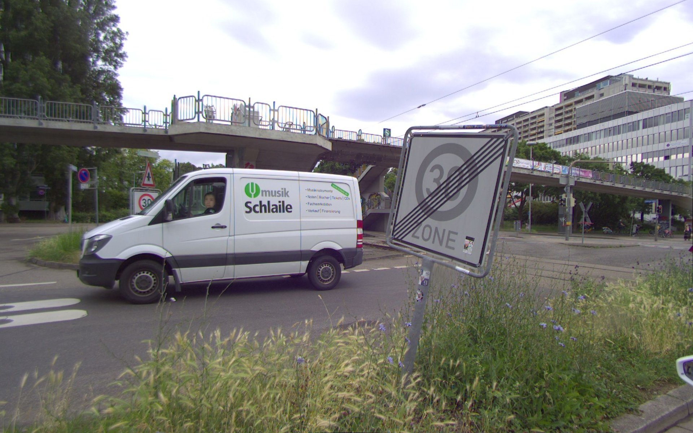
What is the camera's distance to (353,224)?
7612mm

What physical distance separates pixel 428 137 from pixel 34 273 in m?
9.79

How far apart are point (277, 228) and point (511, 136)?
5.33 metres

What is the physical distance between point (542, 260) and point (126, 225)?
41.0ft

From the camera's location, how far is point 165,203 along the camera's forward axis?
19.7 feet

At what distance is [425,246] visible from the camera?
2505 mm

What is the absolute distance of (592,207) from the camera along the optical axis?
54240 millimetres

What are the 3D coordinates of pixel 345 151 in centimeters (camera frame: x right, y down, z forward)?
(-25, -455, 2488)

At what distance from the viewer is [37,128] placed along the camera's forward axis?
58.5 feet

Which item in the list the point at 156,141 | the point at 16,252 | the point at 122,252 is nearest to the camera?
the point at 122,252

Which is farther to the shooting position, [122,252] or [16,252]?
[16,252]

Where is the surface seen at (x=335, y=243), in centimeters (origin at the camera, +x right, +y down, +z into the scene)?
(-28, 48, 738)

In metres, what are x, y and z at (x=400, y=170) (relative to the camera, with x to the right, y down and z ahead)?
(0.39, -0.35, 2.72)

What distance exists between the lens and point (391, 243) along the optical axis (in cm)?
274

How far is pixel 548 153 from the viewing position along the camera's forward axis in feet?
192

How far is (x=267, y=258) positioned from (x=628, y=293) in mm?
5596

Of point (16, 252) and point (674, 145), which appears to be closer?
point (16, 252)

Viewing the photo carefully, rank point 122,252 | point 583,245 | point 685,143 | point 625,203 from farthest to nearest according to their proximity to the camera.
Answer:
point 685,143 > point 625,203 > point 583,245 > point 122,252

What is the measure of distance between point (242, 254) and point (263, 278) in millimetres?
1842

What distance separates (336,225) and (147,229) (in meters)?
3.43

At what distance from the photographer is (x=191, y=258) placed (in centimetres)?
607

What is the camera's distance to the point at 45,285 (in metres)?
6.75
